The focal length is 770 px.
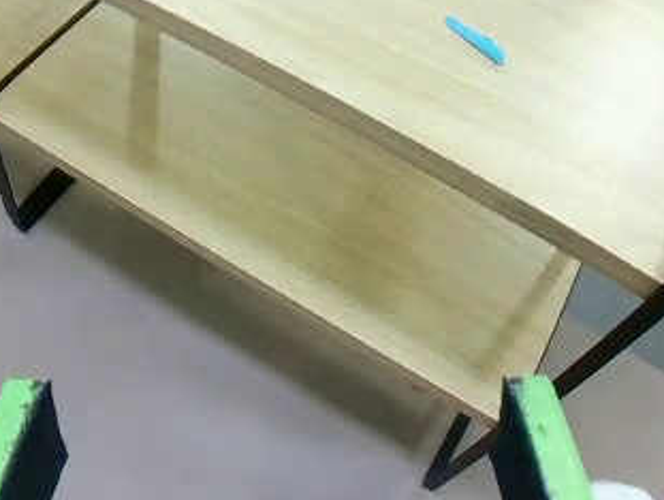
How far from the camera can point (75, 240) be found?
0.627 metres

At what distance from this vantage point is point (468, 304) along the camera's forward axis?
475 mm

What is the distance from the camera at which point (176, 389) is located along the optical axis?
58.1cm

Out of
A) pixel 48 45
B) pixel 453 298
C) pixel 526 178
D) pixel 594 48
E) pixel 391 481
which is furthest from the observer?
pixel 391 481

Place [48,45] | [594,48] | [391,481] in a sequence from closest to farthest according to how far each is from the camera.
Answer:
[594,48], [48,45], [391,481]

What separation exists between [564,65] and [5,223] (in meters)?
0.486

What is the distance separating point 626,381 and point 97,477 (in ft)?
1.480

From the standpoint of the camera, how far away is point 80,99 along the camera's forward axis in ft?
1.645

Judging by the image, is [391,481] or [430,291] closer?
[430,291]

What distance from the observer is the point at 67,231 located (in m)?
0.628

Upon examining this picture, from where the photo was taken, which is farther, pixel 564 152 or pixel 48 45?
pixel 48 45

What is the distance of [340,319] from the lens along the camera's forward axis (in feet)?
1.500

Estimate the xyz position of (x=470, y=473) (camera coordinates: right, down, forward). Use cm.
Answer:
(11.2, 17.6, 58.8)

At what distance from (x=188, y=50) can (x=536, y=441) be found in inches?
18.77

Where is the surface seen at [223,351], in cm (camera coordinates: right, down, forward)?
(-8.5, 8.1, 60.3)

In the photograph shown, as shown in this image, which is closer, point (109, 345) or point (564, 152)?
point (564, 152)

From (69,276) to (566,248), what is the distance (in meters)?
0.437

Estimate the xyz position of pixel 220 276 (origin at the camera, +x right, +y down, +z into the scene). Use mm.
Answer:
(-92, 23, 636)

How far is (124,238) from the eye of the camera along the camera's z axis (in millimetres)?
635

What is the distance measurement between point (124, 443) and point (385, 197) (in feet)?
0.872

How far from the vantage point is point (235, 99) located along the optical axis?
1.718 ft

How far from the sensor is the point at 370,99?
308 mm

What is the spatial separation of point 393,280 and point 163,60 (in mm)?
228
